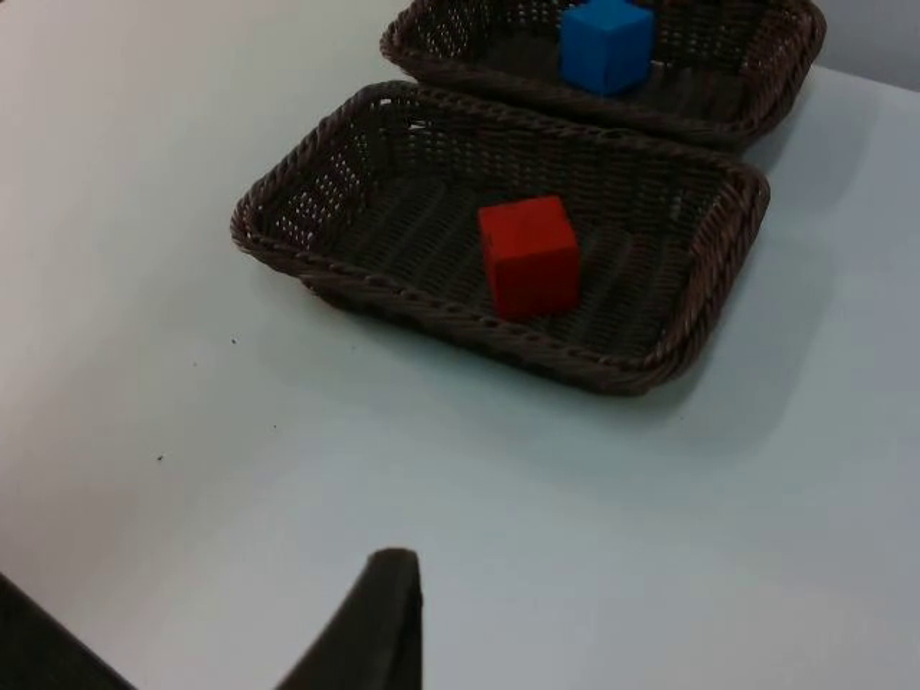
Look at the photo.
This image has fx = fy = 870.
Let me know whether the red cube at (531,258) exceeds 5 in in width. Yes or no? No.
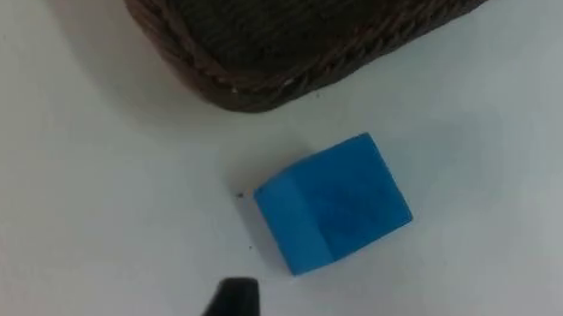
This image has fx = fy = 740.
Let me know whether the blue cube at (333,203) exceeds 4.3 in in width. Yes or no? No.
